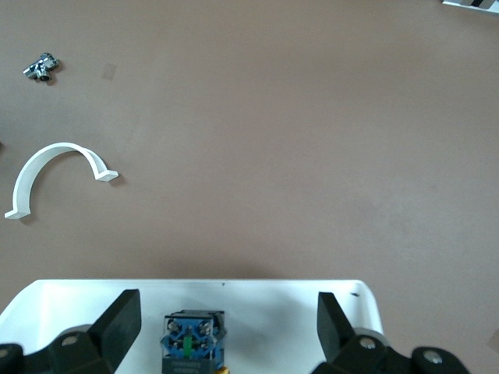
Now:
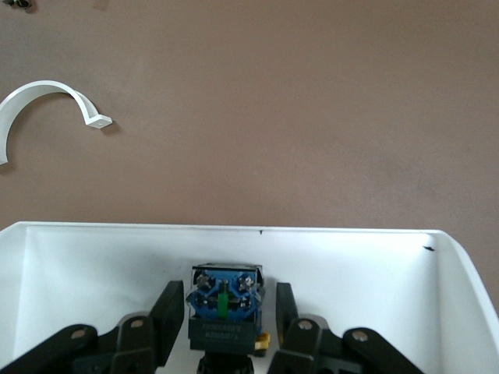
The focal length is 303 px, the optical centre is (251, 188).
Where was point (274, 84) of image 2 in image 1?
[256, 136]
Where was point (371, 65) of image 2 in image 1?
[341, 114]
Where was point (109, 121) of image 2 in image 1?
[115, 174]
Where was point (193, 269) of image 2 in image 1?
[166, 317]
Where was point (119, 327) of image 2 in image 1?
on the gripper
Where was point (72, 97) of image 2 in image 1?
[84, 156]
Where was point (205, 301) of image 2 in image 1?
[175, 343]
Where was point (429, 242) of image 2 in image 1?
[355, 289]
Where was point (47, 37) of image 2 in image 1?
[64, 104]
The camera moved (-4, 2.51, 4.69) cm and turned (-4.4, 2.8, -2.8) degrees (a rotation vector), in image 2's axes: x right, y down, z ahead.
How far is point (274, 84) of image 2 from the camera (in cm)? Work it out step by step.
Same point in image 1: (256, 136)
Lens distortion: small
Without the rotation = (256, 136) rotated by (4.4, -2.8, 2.8) degrees = (244, 112)
Shift in x = 244 - 274 = -30 px
Pixels from centre = 244 - 251 = -7 px
Depth = (focal length * move right - pixels from centre * move ahead) / shift = (303 * (-4) - (-7) * 4.69) / (-30) = (-1212 - (-32.83)) / (-30) = -1179.17 / (-30) = 39.3 cm
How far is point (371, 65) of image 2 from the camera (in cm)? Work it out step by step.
Same point in image 1: (341, 114)
Lens distortion: small
Without the rotation = (341, 114) rotated by (4.4, -2.8, 2.8) degrees = (331, 94)
Shift in x = 331 - 371 = -40 px
Pixels from centre = 331 - 251 = 80 px
Depth = (focal length * move right - pixels from centre * move ahead) / shift = (303 * (-4) - 80 * 4.69) / (-40) = (-1212 - 375.2) / (-40) = -1587.2 / (-40) = 39.7 cm
